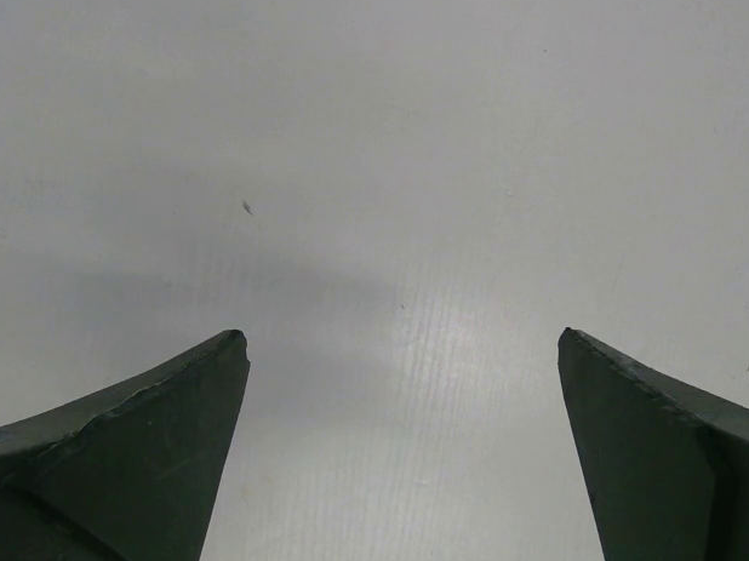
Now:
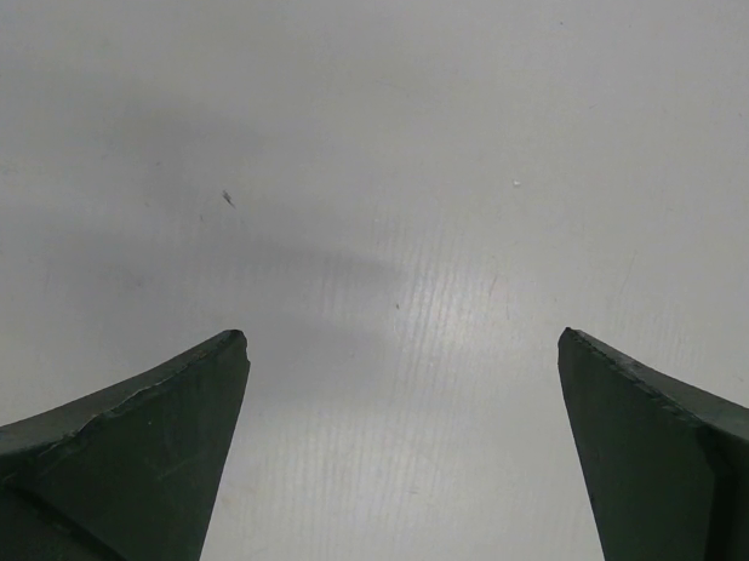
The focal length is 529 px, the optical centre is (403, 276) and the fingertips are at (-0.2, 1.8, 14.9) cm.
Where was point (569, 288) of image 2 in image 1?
[562, 289]
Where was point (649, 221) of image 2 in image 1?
[635, 226]
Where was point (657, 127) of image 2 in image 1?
[640, 140]
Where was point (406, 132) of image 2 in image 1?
[406, 148]
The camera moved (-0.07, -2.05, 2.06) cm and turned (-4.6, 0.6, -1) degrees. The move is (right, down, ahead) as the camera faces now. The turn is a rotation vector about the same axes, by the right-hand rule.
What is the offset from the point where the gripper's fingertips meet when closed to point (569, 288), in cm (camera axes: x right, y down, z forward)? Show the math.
Match in image 1: (562, 289)
Lens distortion: small
Corrected for the turn = (562, 289) rotated by (4.6, -0.6, 1) degrees = (556, 249)
Shift in y = 249 − 288 = -39 px
Pixels from centre = 249 − 276 = -27 px
Depth = (focal length × move down − pixels from centre × move ahead) / shift = (529 × (-2.05) − (-27) × 2.06) / (-39) = (-1084.45 − (-55.62)) / (-39) = -1028.83 / (-39) = 26.4 cm
Right of the camera = (x − centre x) × depth / focal length = (569 − 403) × 26.4 / 529 = 8.3 cm
Down from the camera = (y − centre y) × depth / focal length = (288 − 276) × 26.4 / 529 = 0.6 cm
From the fingertips = (right, down, depth) − fingertips = (8.3, 0.6, 26.4) − (-0.2, 1.8, 14.9) = (8.5, -1.2, 11.5) cm
If I closed now, would that point be between the fingertips? no
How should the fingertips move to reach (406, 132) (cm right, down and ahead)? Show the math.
Match in image 1: (406, 148)
Lens distortion: small
Corrected for the turn = (406, 148) rotated by (4.6, -0.6, 1) degrees = (403, 102)
Shift in y = 102 − 132 = -30 px
Pixels from centre = 102 − 276 = -174 px
Depth = (focal length × move down − pixels from centre × move ahead) / shift = (529 × (-2.05) − (-174) × 2.06) / (-30) = (-1084.45 − (-358.44)) / (-30) = -726.01 / (-30) = 24.2 cm
Right of the camera = (x − centre x) × depth / focal length = (406 − 403) × 24.2 / 529 = 0.1 cm
Down from the camera = (y − centre y) × depth / focal length = (132 − 276) × 24.2 / 529 = -6.6 cm
From the fingertips = (right, down, depth) − fingertips = (0.1, -6.6, 24.2) − (-0.2, 1.8, 14.9) = (0.3, -8.4, 9.3) cm
If I closed now, would that point be between the fingertips? no
